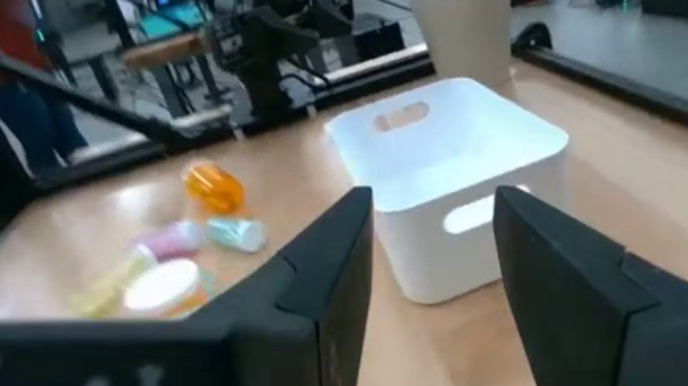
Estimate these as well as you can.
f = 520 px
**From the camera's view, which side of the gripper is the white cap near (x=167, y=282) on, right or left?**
Left

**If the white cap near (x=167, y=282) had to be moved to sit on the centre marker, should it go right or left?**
Right

